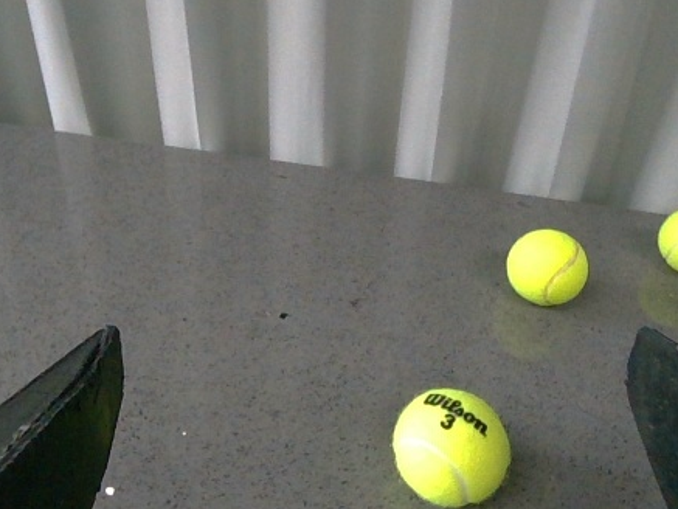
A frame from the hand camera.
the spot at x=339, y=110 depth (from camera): 28.4in
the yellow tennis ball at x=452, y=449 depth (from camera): 14.2in
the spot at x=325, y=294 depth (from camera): 21.9in
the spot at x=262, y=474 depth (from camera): 15.7in
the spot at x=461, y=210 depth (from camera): 27.4in
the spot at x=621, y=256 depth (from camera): 25.0in
